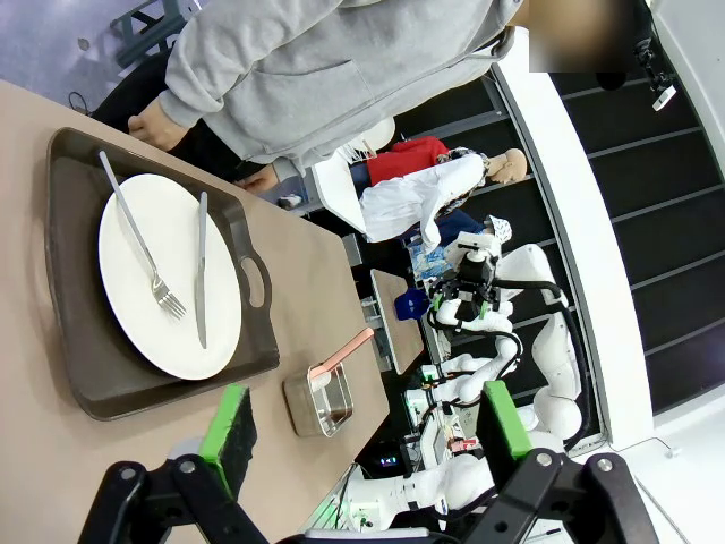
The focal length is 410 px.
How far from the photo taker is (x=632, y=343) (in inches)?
148.08

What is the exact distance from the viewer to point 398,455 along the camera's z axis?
8.835 feet

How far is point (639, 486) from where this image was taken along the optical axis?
8.924 ft

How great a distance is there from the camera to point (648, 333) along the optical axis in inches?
147.50

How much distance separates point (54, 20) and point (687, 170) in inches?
226.63

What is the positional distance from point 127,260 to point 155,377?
0.422 feet

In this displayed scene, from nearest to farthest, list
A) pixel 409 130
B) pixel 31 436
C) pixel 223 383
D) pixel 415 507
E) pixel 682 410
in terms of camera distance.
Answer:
pixel 31 436 < pixel 223 383 < pixel 415 507 < pixel 682 410 < pixel 409 130

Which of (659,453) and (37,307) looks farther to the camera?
(659,453)

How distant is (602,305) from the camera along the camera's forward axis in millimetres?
3927

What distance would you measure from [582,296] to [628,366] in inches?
37.35

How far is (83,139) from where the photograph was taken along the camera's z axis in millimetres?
340

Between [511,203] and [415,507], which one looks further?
[511,203]

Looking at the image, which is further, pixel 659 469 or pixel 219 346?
pixel 659 469

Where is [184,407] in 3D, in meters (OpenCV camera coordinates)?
(-0.204, 0.148, 0.428)

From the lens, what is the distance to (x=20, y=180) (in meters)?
0.280

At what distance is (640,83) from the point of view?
386.4 cm

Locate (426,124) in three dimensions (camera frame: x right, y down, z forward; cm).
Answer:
(83.4, -198.1, 501.0)

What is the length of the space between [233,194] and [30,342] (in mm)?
482

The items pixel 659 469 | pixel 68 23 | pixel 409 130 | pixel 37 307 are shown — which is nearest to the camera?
pixel 37 307

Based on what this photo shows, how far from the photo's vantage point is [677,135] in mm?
3704

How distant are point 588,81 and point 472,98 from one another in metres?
1.532

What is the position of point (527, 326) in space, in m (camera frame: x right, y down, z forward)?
(1.935, 0.569, 4.534)

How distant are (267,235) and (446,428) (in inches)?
92.20
